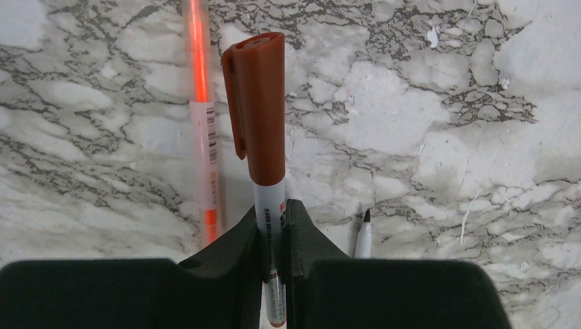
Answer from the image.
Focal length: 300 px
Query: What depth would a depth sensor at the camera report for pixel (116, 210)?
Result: 13.6cm
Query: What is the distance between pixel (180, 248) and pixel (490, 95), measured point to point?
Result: 18.4cm
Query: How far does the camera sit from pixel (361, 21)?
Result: 13.5cm
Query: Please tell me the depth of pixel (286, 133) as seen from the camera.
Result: 14.4cm
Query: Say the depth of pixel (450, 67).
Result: 15.3cm
